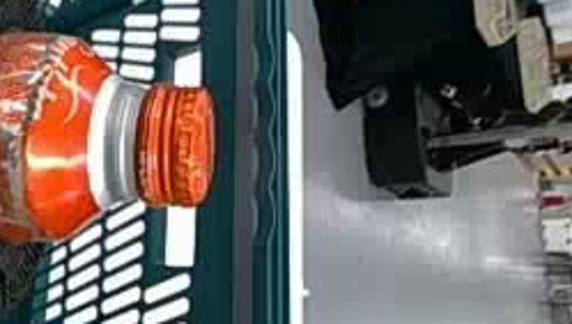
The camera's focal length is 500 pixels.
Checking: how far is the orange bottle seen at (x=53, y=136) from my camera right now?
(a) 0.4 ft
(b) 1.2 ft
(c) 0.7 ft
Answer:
(a)
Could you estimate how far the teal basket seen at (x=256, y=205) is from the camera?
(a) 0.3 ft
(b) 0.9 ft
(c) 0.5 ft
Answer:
(b)
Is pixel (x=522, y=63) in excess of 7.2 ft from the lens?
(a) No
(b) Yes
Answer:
(b)
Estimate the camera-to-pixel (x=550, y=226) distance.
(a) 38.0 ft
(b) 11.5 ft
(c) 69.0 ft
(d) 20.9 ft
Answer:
(d)
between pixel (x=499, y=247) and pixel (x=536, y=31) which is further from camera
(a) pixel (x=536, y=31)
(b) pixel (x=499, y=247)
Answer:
(b)
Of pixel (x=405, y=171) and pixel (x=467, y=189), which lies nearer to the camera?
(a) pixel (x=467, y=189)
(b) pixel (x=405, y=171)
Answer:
(b)
